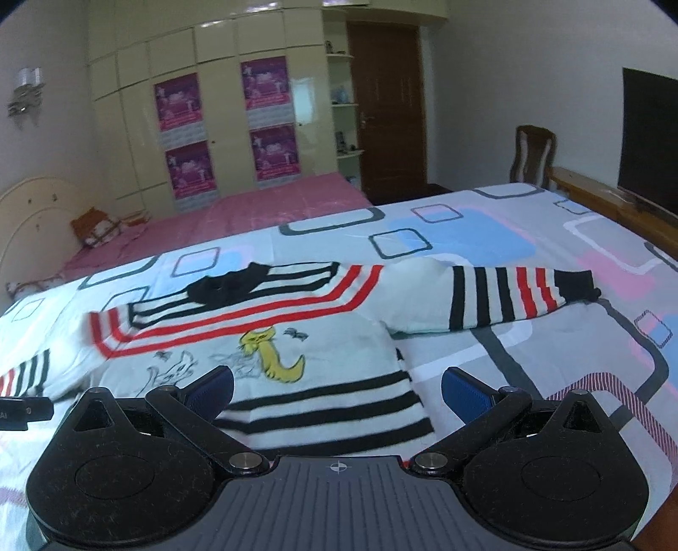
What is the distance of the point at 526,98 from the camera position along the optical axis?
1782 millimetres

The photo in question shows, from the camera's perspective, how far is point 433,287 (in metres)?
0.46

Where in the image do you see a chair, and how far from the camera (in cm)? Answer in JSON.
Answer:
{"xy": [532, 155], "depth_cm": 192.0}

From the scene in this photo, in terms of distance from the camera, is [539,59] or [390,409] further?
[539,59]

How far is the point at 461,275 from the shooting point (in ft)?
1.54

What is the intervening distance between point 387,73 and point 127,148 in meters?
2.66

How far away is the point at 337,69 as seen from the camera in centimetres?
252.2

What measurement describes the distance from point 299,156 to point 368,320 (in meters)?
2.53

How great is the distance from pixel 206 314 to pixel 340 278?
0.710ft

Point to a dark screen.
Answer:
(648, 140)

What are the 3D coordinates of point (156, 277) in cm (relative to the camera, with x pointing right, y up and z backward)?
(-39.1, 3.4, -59.6)

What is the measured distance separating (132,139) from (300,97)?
1484mm

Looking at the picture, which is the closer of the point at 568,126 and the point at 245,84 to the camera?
the point at 568,126

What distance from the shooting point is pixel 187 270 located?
60.5 centimetres

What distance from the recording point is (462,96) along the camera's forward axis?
98.69 inches

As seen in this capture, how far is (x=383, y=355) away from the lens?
0.34 metres

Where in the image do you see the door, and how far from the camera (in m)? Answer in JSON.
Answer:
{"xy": [390, 110], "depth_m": 2.985}

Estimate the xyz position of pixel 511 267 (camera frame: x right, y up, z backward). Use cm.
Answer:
(29.7, 4.5, -49.0)

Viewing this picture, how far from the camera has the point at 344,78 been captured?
102.53 inches

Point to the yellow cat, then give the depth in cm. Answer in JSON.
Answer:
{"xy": [271, 354], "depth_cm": 36.9}

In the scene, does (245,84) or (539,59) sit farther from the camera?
(245,84)
